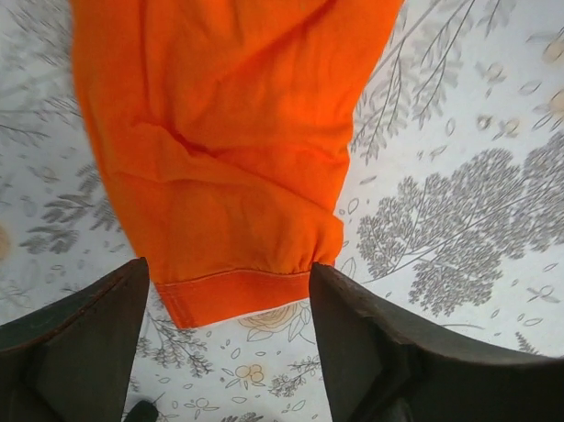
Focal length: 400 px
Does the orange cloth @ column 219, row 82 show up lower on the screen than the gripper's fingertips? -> No.
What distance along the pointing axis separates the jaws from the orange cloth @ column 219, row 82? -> Estimated 2.8 in.
